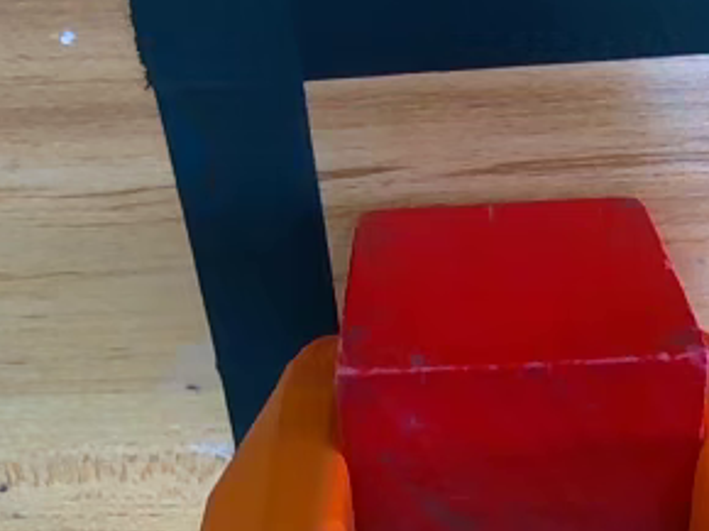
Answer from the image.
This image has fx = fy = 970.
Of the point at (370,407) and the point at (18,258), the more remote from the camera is the point at (18,258).
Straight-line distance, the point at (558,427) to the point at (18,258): nine centimetres.
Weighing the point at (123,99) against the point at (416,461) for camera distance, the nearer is the point at (416,461).
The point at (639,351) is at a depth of ten centimetres.
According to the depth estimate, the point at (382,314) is eleven centimetres from the camera.
